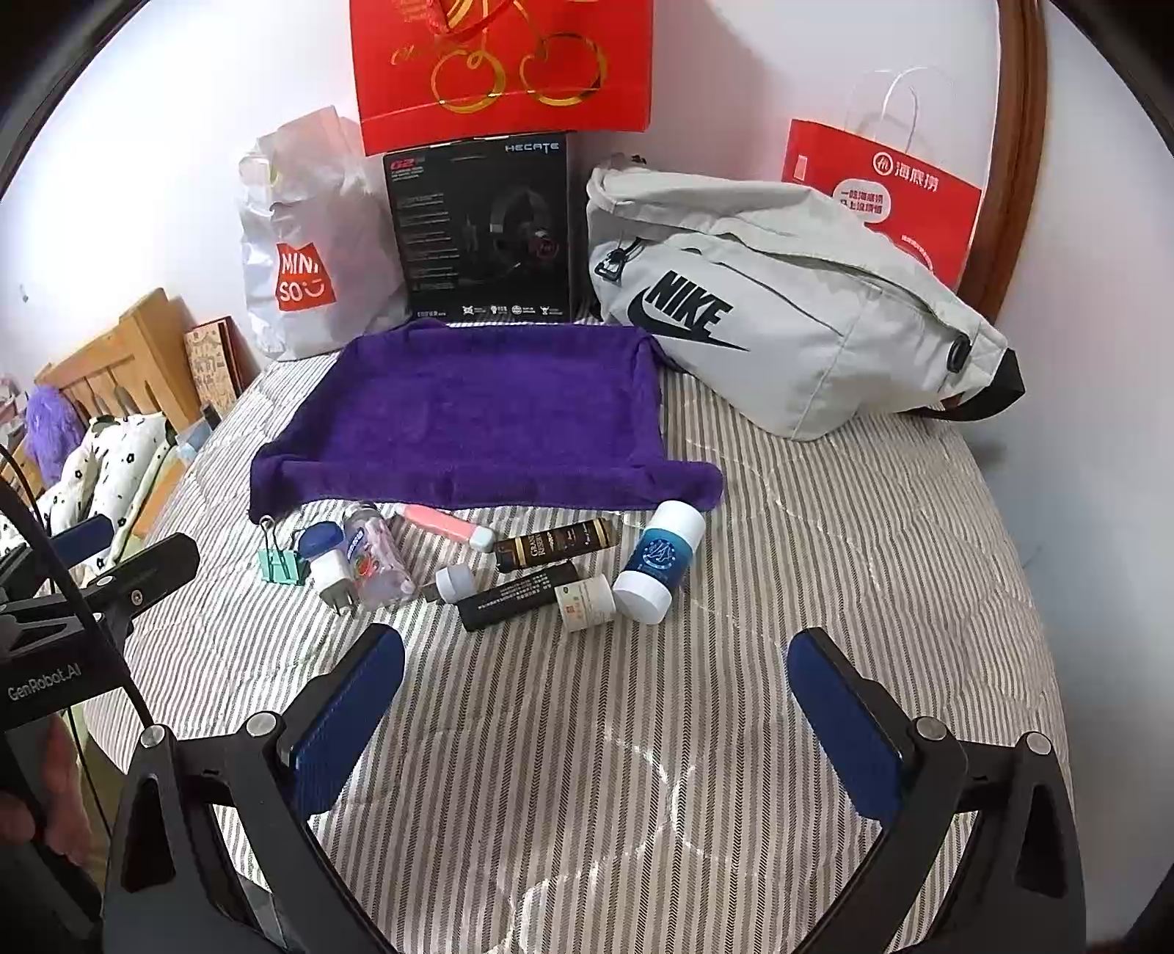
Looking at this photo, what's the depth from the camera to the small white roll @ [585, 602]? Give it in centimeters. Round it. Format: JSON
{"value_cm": 25}

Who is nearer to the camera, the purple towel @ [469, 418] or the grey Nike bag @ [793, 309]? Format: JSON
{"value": "grey Nike bag"}

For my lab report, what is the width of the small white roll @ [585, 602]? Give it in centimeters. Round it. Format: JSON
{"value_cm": 3}

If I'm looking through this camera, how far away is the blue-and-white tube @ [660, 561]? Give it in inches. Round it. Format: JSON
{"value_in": 10}

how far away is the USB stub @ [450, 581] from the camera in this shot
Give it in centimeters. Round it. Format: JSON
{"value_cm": 27}

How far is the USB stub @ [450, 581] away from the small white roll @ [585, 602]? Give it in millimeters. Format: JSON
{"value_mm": 86}

